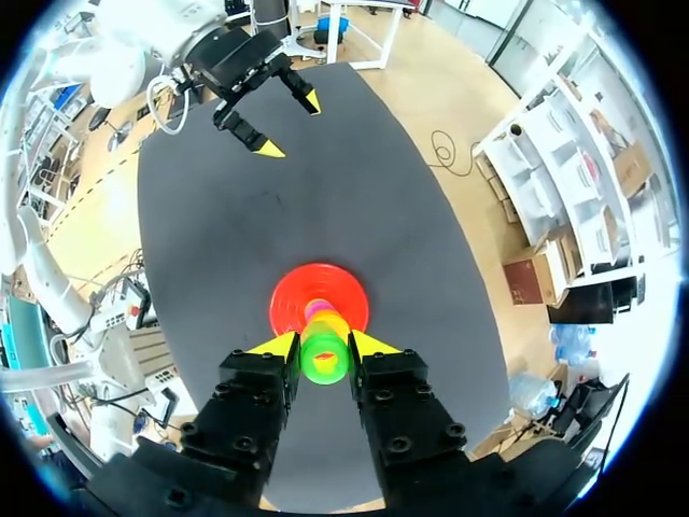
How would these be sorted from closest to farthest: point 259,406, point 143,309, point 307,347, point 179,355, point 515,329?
point 259,406 < point 307,347 < point 179,355 < point 143,309 < point 515,329

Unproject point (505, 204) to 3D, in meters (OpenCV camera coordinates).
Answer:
(1.254, -0.343, 1.269)

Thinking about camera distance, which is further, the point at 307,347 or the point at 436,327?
the point at 436,327

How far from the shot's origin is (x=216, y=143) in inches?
17.47

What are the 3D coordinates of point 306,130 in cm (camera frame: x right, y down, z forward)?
(-5.7, -27.0, 45.7)

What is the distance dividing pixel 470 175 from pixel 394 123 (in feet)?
3.966

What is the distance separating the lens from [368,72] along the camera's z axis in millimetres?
1462

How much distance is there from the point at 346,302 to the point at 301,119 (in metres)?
0.414

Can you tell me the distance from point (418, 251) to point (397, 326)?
149 millimetres

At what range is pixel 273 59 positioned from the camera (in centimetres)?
20.4

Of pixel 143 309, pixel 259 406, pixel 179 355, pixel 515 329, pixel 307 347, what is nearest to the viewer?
pixel 259 406

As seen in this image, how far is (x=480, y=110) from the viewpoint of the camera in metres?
1.463

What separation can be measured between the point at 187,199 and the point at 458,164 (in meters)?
1.585

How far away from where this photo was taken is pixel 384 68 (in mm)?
1486

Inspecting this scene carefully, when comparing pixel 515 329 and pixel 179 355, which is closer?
pixel 179 355

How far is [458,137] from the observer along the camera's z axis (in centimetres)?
137.7

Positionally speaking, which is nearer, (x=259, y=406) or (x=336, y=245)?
(x=259, y=406)

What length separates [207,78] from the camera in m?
0.177

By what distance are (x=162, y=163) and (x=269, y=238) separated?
0.378m

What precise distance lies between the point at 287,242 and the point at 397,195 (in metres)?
0.236

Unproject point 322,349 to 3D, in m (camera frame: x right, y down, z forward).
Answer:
(-0.005, 0.047, 0.103)

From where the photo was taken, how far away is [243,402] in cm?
6.1

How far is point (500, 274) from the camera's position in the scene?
121.2 cm
